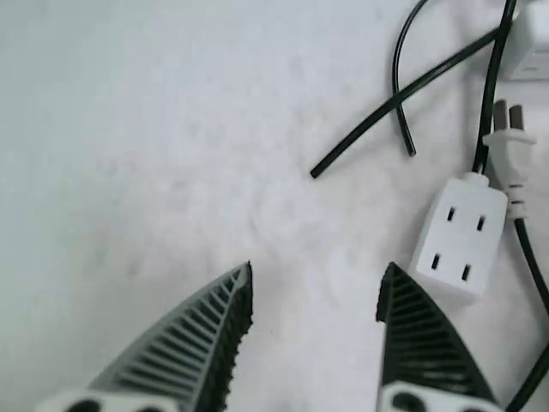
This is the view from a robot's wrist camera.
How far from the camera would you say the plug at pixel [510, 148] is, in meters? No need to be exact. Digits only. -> 0.16
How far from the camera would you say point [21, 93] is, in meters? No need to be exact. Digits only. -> 0.22
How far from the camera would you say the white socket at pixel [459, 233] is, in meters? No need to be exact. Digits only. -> 0.15
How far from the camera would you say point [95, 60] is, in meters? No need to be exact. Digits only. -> 0.22
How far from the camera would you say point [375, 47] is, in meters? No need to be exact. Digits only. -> 0.18
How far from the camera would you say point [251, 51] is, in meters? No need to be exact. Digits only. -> 0.20
